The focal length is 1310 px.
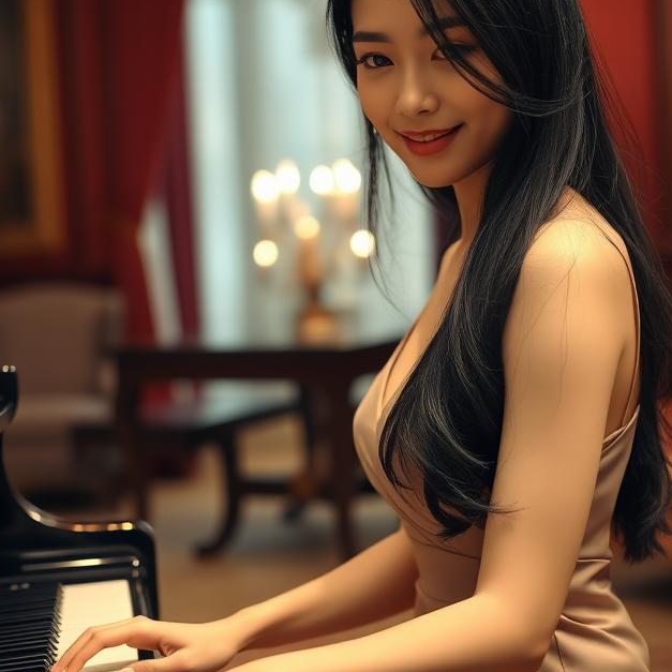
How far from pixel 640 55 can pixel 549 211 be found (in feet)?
20.0

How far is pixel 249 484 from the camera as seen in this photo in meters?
6.08

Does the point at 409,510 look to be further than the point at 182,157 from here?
No

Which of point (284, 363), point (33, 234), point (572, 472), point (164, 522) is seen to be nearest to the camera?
point (572, 472)

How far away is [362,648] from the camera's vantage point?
128 cm

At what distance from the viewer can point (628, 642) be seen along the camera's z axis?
58.9 inches

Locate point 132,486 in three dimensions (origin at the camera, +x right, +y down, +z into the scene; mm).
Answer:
(-891, 657, 5718)

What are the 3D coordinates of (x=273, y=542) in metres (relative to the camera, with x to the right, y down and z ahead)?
(-0.29, 0.96, 6.06)

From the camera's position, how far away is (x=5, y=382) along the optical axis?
1920 millimetres

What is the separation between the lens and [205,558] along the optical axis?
5.76 meters

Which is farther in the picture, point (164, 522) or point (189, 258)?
point (189, 258)

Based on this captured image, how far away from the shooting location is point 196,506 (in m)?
7.17

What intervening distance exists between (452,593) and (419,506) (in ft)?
0.38

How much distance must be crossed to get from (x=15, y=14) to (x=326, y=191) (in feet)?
10.5

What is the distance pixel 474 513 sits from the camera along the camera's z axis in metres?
1.41

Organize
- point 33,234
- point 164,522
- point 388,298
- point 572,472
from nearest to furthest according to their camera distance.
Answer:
point 572,472, point 388,298, point 164,522, point 33,234

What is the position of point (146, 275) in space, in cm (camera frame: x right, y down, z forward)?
(-114, -36, 782)

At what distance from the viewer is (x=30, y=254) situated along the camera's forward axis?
26.2ft

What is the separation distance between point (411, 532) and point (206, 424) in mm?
4257

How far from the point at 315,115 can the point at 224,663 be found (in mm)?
6759

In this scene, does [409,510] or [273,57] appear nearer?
[409,510]

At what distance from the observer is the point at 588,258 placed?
140cm

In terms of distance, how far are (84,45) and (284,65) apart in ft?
4.00
